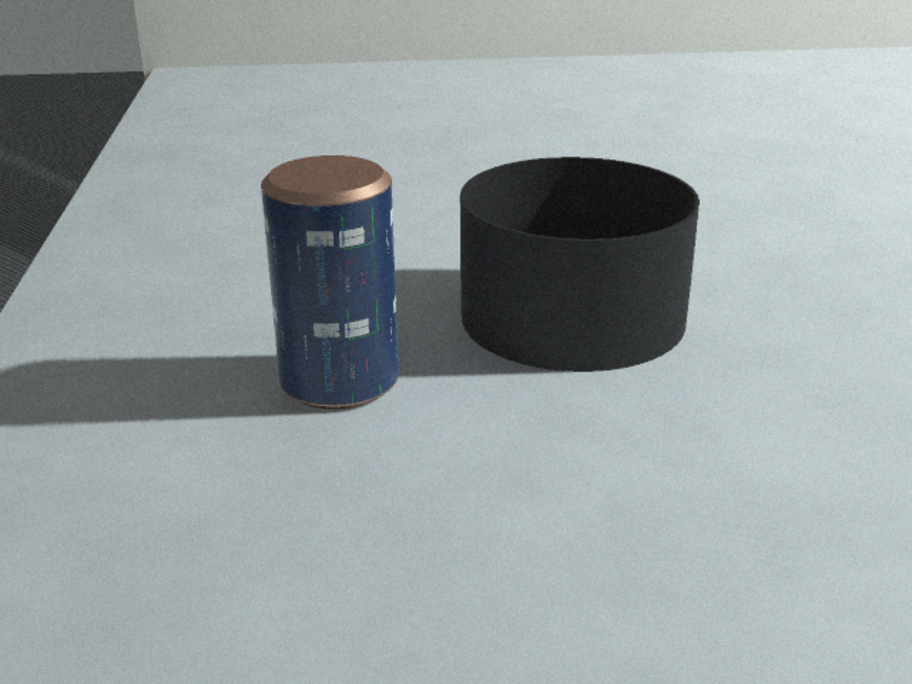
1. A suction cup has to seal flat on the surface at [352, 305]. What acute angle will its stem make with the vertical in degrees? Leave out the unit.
90
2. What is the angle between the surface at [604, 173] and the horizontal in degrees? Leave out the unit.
90
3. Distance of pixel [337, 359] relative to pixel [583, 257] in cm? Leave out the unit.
14.2
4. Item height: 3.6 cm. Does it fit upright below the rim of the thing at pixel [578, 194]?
Yes
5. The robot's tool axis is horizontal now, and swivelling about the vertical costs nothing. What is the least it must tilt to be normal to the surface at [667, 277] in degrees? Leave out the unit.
0
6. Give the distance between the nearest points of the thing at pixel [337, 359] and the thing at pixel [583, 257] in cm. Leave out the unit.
5.6
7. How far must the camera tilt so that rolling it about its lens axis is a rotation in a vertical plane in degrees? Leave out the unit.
28
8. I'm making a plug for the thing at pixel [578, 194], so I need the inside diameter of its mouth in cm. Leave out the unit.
13.5
